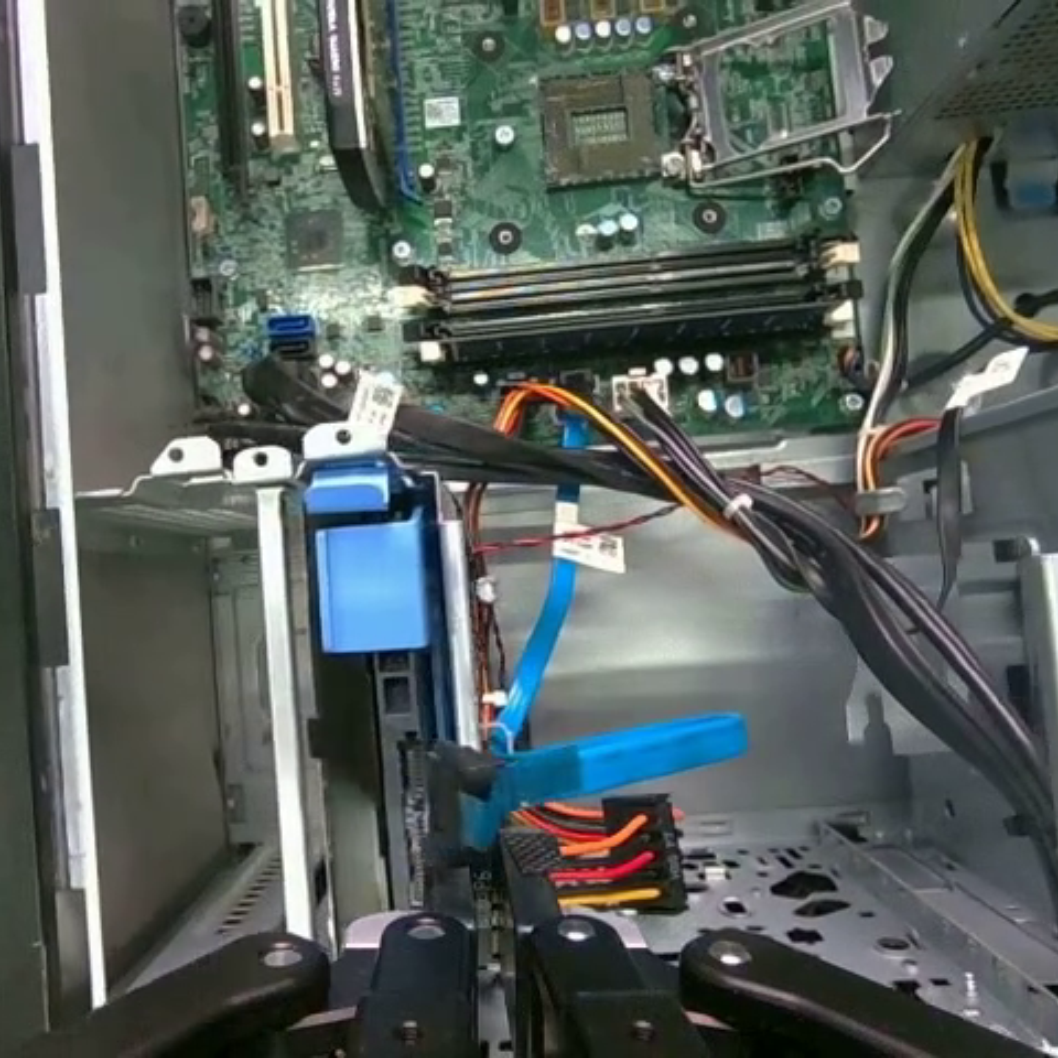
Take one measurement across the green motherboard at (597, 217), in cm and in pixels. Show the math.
Real size ≈ 24.3 cm
Endpoints: (190, 217), (849, 217)
Apparent size = 849 - 190 = 659 px
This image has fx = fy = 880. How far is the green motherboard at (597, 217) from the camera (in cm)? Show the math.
Distance = focal length × real size / apparent size = 880 × 24.3 / 659 = 32.4 cm
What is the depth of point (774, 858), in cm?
30.3
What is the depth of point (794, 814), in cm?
32.4
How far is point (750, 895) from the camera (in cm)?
27.1
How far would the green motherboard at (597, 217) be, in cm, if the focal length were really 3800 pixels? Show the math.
Distance = focal length × real size / apparent size = 3800 × 24.3 / 659 = 140.1 cm
